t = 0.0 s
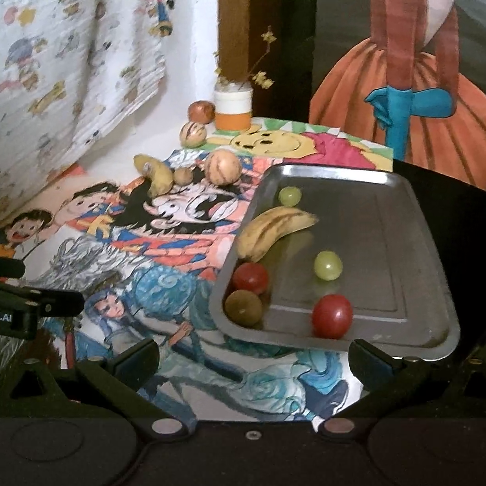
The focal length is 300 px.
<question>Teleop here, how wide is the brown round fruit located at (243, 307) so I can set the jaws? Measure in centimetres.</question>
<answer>3 cm.</answer>
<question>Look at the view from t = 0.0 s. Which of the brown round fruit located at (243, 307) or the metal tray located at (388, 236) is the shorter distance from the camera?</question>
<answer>The brown round fruit.</answer>
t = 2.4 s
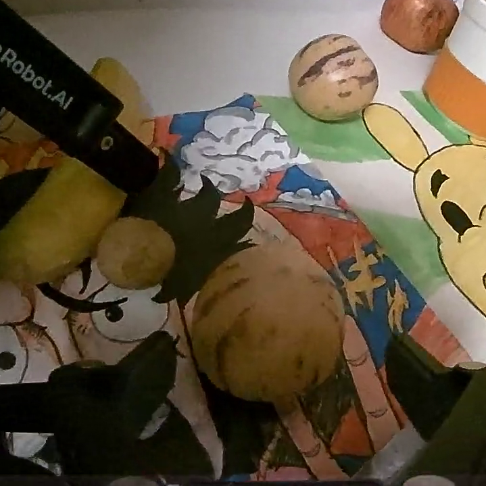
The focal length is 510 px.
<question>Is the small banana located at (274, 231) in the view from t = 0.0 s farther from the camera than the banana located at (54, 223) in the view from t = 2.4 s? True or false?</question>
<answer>True.</answer>
